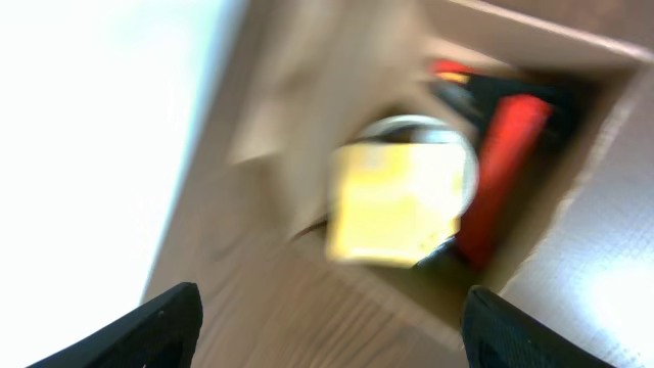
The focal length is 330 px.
What movement along the gripper's own three axes takes its tips to the box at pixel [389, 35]? No need to be exact. Answer in a sentence. To bring the fingertips to the box, the gripper must move 2 inches to the right, 2 inches up and 10 inches forward.
gripper has to go left to reach the yellow notepad? (yes/no) no
Robot, how far forward along the gripper's axis is the yellow notepad from your fingertips? No need to be exact. Answer in a sentence. The fingertips would draw even with the yellow notepad after a forward move of 5 inches.
